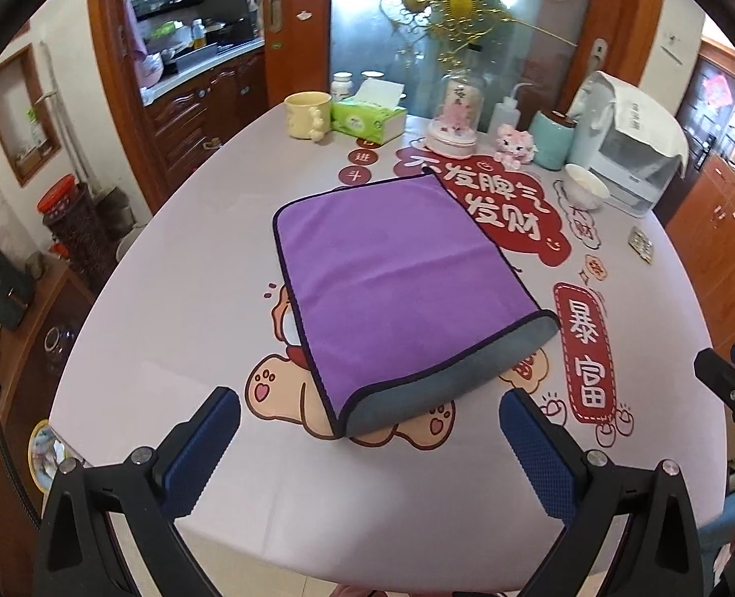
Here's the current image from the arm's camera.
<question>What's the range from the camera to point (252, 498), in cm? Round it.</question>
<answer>roughly 23 cm</answer>
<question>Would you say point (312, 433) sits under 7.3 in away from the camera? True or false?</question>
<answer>false</answer>
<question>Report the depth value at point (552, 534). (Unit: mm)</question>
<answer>roughly 211 mm</answer>
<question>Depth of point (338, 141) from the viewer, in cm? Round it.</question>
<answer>roughly 58 cm</answer>
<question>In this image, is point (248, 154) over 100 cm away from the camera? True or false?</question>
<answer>false</answer>
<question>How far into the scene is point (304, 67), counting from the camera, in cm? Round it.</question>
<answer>roughly 64 cm</answer>
